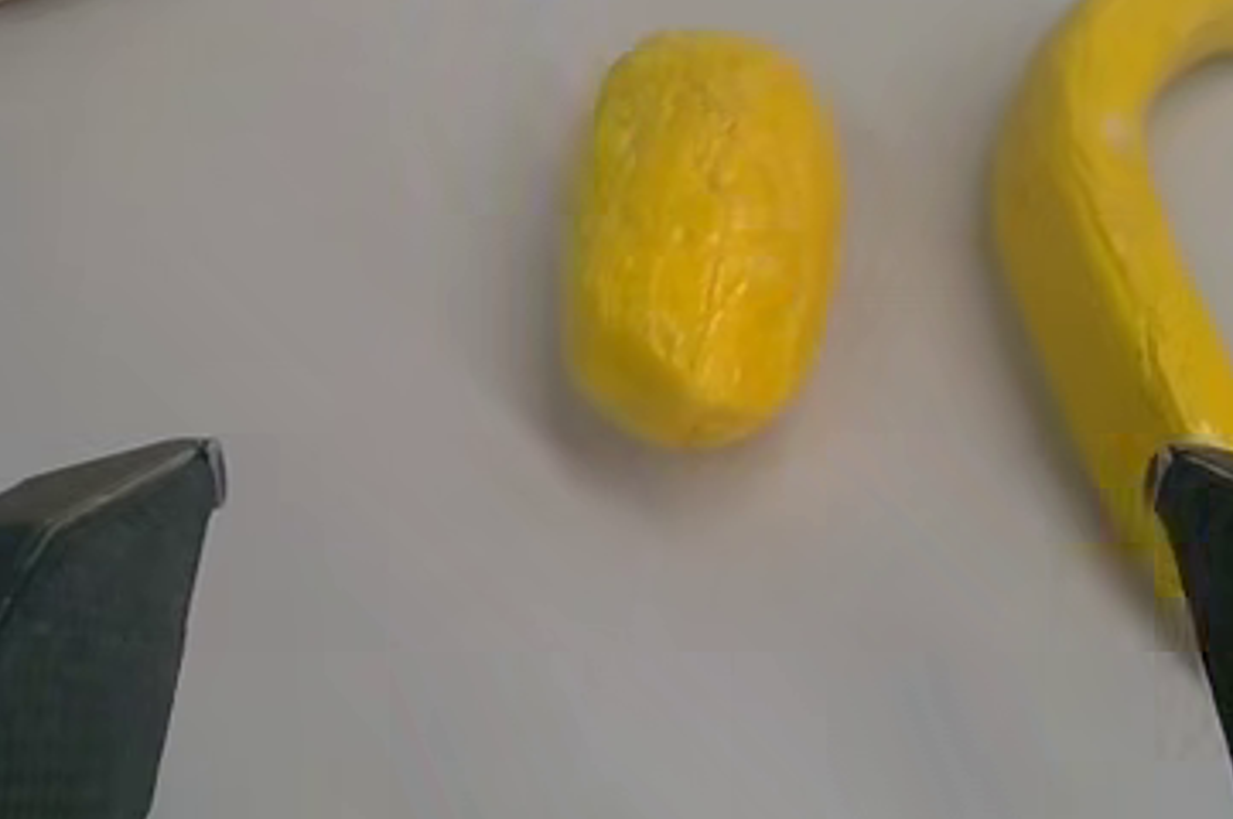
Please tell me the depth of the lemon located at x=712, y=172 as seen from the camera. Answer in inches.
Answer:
8.4 in
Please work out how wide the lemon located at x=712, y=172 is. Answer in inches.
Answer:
1.7 in
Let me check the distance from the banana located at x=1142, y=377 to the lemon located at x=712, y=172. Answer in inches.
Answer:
2.9 in
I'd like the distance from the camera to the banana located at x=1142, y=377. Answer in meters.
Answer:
0.206 m
